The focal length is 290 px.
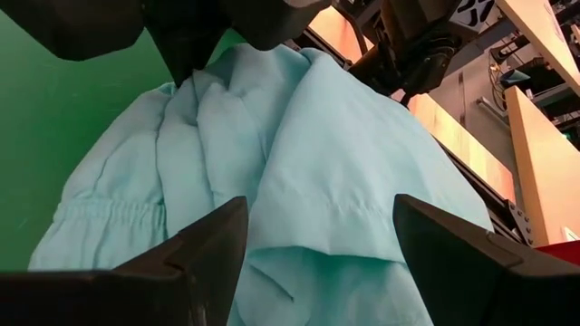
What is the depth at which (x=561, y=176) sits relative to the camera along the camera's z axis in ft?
2.189

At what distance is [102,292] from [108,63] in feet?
0.826

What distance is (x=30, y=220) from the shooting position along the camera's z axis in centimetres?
17.3

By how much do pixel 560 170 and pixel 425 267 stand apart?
83.9cm

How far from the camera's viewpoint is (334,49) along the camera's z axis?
1.254 feet

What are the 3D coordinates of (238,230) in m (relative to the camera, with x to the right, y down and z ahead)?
(-0.016, 0.021, 0.094)

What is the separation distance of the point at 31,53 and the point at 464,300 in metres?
0.287

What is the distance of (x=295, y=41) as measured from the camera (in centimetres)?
36.3

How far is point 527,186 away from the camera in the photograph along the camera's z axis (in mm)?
575

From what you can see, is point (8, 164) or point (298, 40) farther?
point (298, 40)

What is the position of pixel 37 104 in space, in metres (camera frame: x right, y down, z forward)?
(-0.171, -0.040, 0.197)

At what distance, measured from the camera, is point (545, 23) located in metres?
1.630

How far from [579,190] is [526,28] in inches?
40.70

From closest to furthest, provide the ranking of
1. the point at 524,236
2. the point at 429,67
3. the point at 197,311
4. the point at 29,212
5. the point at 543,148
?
the point at 197,311
the point at 29,212
the point at 429,67
the point at 524,236
the point at 543,148

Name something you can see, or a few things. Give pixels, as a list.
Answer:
- cloth (299, 155)

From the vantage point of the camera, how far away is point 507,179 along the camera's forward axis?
547mm

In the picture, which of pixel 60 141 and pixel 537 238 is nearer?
pixel 60 141

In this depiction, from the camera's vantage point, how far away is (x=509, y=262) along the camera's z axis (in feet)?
0.197
